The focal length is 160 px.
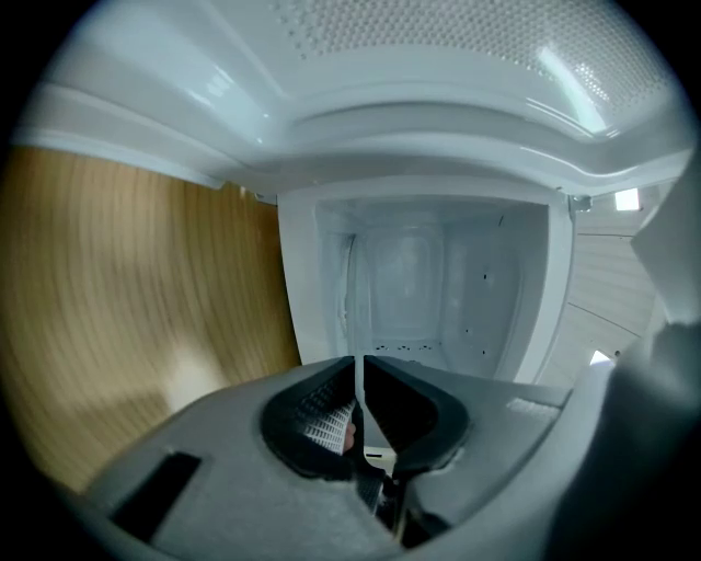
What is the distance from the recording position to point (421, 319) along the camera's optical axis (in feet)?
0.98

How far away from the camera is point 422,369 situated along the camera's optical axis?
0.254ft

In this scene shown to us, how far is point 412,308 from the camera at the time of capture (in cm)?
30.1

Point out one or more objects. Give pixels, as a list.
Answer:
- glass turntable plate (354, 295)

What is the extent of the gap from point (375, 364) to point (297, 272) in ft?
0.26

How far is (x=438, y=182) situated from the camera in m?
0.08

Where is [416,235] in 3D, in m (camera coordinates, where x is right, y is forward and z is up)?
(0.101, 0.247, 0.068)

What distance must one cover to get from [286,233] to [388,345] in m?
0.29

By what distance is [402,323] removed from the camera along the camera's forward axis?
1.028 ft

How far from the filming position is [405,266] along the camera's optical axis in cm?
27.7

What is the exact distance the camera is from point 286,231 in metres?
0.11

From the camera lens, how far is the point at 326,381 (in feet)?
0.24

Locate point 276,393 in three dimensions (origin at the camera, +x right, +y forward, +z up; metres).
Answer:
(-0.033, 0.060, -0.051)
